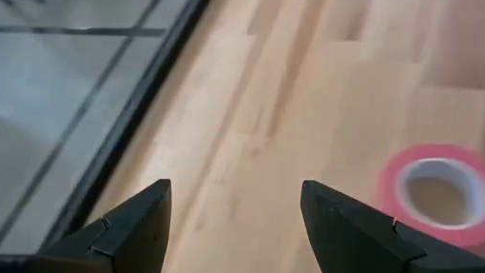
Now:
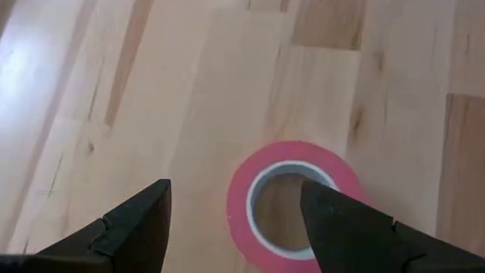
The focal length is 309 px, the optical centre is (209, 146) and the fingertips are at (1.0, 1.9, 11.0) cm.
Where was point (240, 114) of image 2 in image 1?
[380, 131]
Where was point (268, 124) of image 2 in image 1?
[406, 139]
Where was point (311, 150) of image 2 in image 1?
[450, 150]
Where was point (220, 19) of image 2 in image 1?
[361, 69]
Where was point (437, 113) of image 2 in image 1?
out of view
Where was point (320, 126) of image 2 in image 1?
[455, 139]
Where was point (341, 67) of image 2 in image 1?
[470, 100]
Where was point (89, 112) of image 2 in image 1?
[254, 129]
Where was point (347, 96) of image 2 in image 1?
[477, 121]
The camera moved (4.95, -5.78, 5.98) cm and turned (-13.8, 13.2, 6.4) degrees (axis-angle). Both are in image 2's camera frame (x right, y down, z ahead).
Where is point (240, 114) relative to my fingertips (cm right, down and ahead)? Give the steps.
Match in image 1: (380, 131)
Lens distortion: small
Corrected for the turn = (380, 131) rotated by (13.8, -13.2, -6.4) degrees = (295, 44)
Disparity in y = 44 - 114 = -70 px
Pixels from centre = 44 - 146 = -102 px
Depth = (focal length × move down - pixels from centre × move ahead) / disparity = (309 × (-5.78) - (-102) × 5.98) / (-70) = (-1786.02 - (-609.96)) / (-70) = -1176.06 / (-70) = 16.8 cm
Right of the camera = (x - centre x) × depth / focal length = (240 - 209) × 16.8 / 309 = 1.7 cm
Down from the camera = (y - centre y) × depth / focal length = (114 - 146) × 16.8 / 309 = -1.7 cm
From the fingertips = (right, down, depth) - fingertips = (1.7, -1.7, 16.8) - (1.0, 1.9, 11.0) = (0.7, -3.6, 5.8) cm
Between the fingers? no
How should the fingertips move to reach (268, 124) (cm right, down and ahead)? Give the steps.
Match in image 1: (406, 139)
Lens distortion: small
Corrected for the turn = (406, 139) rotated by (13.8, -13.2, -6.4) degrees = (317, 50)
Disparity in y = 50 - 124 = -74 px
Pixels from centre = 50 - 146 = -96 px
Depth = (focal length × move down - pixels from centre × move ahead) / disparity = (309 × (-5.78) - (-96) × 5.98) / (-74) = (-1786.02 - (-574.08)) / (-74) = -1211.94 / (-74) = 16.4 cm
Right of the camera = (x - centre x) × depth / focal length = (268 - 209) × 16.4 / 309 = 3.1 cm
Down from the camera = (y - centre y) × depth / focal length = (124 - 146) × 16.4 / 309 = -1.2 cm
From the fingertips = (right, down, depth) - fingertips = (3.1, -1.2, 16.4) - (1.0, 1.9, 11.0) = (2.1, -3.1, 5.4) cm
Between the fingers? no
